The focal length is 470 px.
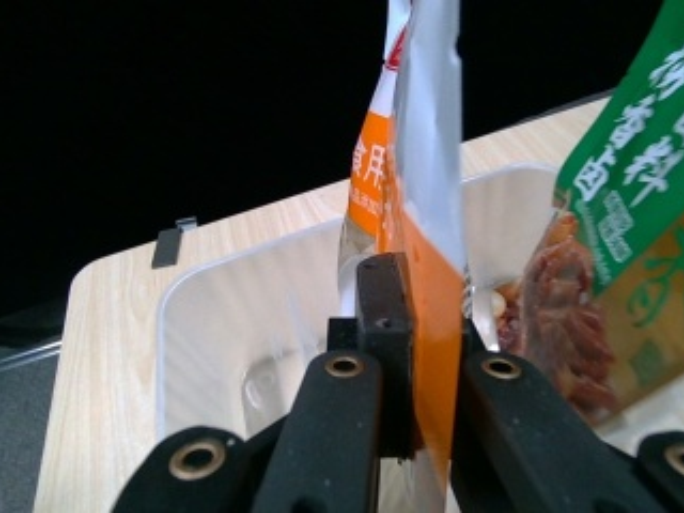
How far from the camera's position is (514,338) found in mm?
278

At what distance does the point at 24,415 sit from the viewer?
1066mm

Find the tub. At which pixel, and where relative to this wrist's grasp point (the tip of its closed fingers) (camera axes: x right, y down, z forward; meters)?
(216, 343), offset (-0.086, 0.046, 0.172)

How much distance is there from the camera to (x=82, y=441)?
0.301 metres

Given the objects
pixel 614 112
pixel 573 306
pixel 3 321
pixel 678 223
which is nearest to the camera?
pixel 678 223

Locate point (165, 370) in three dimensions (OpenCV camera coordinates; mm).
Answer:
(-83, 54, 219)

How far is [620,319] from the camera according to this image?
0.171m

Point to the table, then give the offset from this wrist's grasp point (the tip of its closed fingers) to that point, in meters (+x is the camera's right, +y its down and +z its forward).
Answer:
(103, 353), offset (-0.187, 0.066, 0.233)

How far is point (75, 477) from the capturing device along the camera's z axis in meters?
0.285

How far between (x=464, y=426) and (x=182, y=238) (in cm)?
38.6

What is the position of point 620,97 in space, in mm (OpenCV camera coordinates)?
(135, -77, 221)

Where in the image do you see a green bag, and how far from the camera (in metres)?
[674, 193], 0.164 metres

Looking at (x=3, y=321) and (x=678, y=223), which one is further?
(x=3, y=321)

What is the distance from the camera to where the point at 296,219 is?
409 millimetres

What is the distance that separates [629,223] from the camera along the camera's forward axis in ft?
0.597

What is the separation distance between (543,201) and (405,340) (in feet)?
0.792

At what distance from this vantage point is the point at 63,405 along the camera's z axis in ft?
1.054

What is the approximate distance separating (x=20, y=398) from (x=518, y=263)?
4.000 feet

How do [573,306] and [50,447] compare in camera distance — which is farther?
[50,447]

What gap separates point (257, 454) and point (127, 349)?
1.056ft

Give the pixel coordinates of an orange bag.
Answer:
[428, 266]
